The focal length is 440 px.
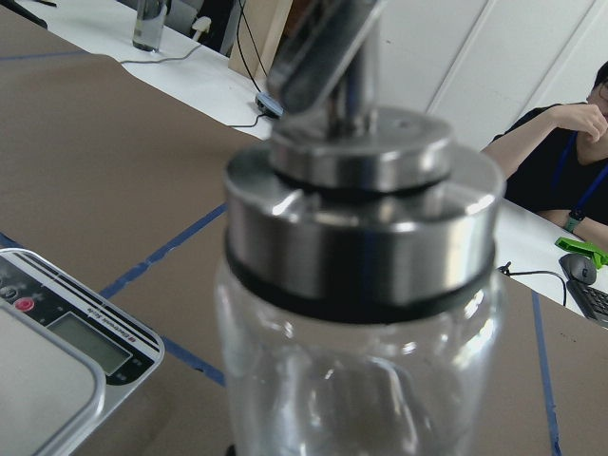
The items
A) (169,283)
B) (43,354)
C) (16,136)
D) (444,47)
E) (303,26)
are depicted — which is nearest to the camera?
(43,354)

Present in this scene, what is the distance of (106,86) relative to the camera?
0.655m

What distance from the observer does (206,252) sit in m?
0.433

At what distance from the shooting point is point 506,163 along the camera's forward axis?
1171 millimetres

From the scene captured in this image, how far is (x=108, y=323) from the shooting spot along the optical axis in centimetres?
30.2

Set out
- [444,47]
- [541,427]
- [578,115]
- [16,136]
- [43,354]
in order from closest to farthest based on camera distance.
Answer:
[43,354]
[541,427]
[16,136]
[578,115]
[444,47]

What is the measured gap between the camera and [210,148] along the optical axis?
0.614 meters

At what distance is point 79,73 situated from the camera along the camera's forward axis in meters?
0.655

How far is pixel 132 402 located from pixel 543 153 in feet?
4.224

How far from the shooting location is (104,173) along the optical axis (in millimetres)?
475

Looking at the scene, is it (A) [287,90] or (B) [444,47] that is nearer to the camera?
(A) [287,90]

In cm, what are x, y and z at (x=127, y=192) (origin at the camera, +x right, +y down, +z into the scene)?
(-18.7, -3.6, 46.4)

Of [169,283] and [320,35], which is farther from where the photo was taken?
[169,283]

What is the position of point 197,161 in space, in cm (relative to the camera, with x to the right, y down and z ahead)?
(-14.0, -8.4, 57.1)

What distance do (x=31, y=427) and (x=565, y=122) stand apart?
122.3cm

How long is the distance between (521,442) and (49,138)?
567 millimetres

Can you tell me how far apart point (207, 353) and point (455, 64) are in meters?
2.303

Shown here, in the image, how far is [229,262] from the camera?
35.7 cm

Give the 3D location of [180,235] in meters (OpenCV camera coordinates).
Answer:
(-0.125, 0.009, 0.440)

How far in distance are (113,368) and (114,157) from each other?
304 millimetres

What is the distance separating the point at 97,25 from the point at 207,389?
1.212 meters

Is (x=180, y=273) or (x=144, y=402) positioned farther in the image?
(x=180, y=273)

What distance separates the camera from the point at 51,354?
0.254 metres
